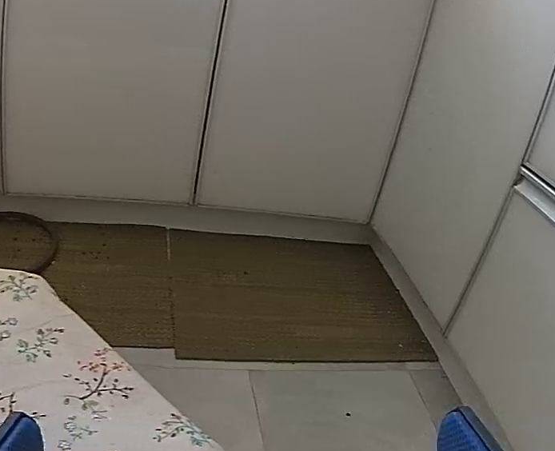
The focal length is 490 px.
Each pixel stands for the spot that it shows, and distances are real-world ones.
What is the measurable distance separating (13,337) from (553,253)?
2.074 feet

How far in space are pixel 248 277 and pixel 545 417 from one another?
0.619 meters

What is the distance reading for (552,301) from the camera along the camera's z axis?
0.575m

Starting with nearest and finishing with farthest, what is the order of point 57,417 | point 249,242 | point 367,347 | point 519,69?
point 57,417
point 519,69
point 367,347
point 249,242

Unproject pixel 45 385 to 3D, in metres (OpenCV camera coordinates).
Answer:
(-0.178, 0.120, 0.336)

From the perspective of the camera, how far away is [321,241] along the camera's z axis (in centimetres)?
116.2

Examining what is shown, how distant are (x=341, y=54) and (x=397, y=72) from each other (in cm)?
12.5

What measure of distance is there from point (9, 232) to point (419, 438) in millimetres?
883

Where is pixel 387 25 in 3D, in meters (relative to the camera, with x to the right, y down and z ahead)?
(0.220, -0.398, 0.904)

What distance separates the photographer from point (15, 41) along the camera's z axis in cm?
76.8

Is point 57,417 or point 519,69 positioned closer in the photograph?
point 57,417

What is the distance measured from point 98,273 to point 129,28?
1.512 ft

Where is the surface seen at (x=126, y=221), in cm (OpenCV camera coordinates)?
(-32.4, -1.1, 103.3)

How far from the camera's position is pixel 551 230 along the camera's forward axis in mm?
591

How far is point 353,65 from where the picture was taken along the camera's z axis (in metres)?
0.936

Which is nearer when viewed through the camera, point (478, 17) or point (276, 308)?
point (478, 17)

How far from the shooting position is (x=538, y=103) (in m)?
0.627

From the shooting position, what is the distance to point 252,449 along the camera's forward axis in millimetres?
628

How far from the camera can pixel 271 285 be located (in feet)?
3.196

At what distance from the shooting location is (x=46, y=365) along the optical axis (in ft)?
1.160

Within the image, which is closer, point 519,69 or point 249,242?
point 519,69

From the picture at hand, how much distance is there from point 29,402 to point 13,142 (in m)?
0.709

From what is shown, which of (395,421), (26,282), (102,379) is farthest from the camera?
(395,421)
